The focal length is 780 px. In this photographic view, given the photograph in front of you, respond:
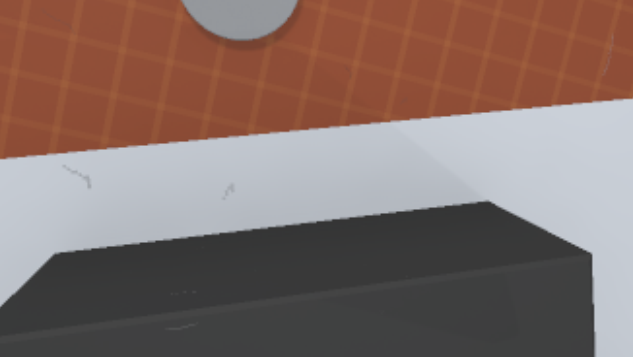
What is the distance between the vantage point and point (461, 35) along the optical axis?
6.53 inches

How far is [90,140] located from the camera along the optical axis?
6.37 inches

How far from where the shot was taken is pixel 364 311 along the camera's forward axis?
114mm

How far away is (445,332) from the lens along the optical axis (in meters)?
0.12

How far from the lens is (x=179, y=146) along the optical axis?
16.3 cm

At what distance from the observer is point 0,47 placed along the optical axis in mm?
158

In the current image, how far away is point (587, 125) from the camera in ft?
0.56

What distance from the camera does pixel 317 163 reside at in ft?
0.55

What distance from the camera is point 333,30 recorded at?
0.16 metres
